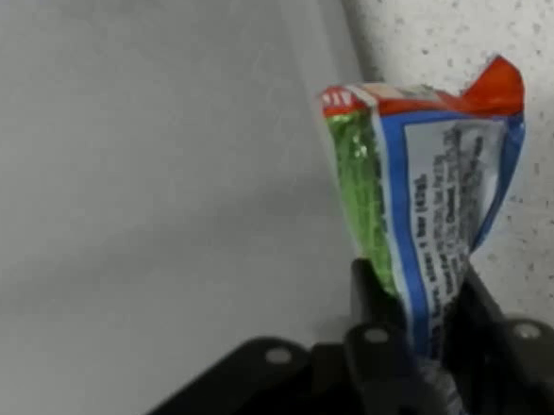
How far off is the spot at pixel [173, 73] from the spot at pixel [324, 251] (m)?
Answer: 0.090 metres
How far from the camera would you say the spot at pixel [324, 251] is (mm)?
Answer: 276 millimetres
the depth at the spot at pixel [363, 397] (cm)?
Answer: 10.0 centimetres
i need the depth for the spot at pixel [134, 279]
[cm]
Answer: 27.9 centimetres
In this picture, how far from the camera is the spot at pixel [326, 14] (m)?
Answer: 0.232 metres
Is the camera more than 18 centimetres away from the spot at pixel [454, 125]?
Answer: no
